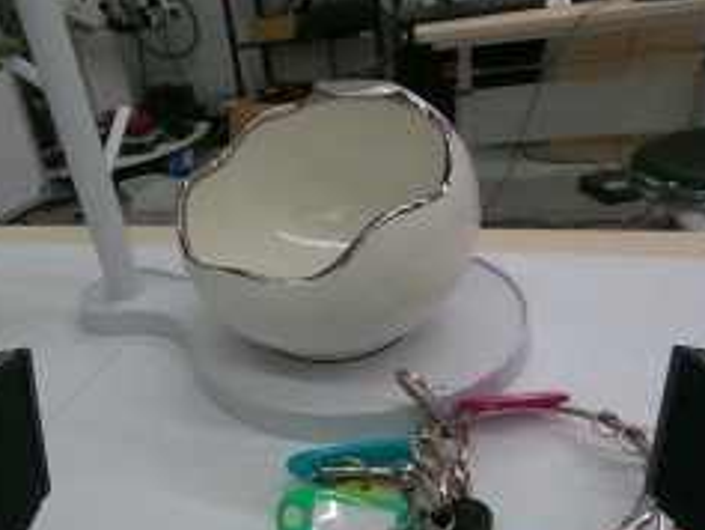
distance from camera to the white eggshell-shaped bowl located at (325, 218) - 33.7 cm.
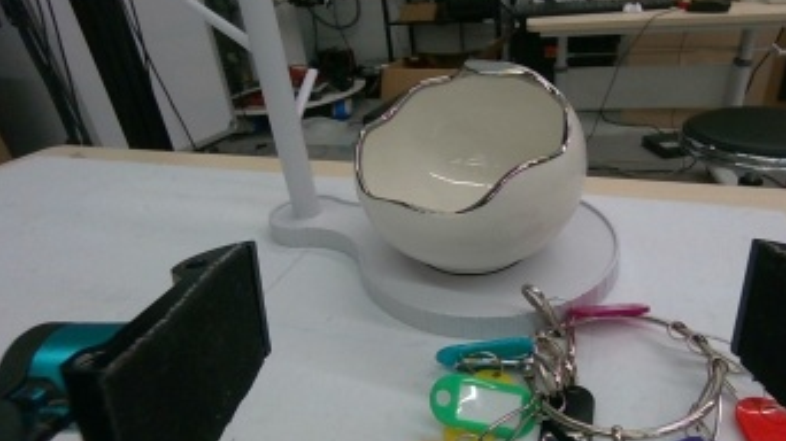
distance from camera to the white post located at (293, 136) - 34.9 cm.
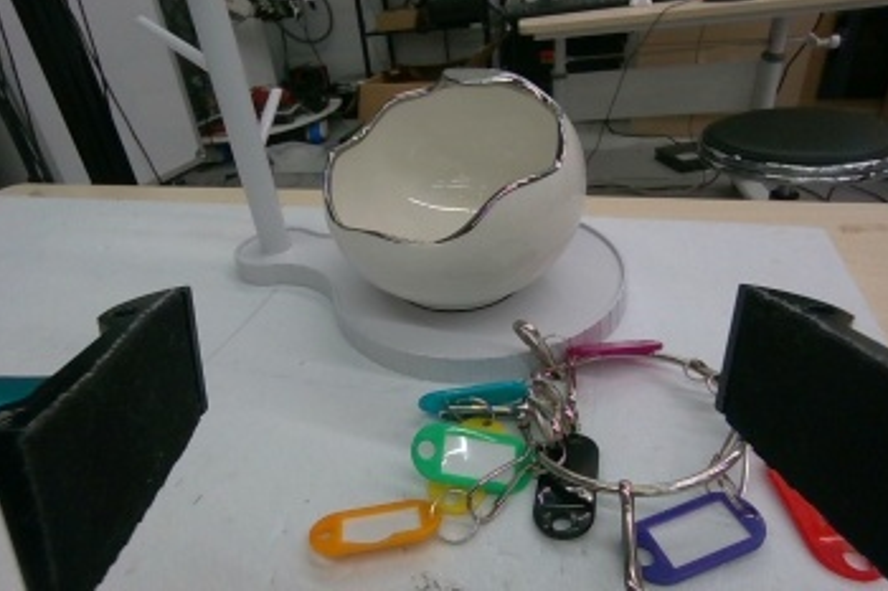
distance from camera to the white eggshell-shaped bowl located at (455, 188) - 33.2 cm.
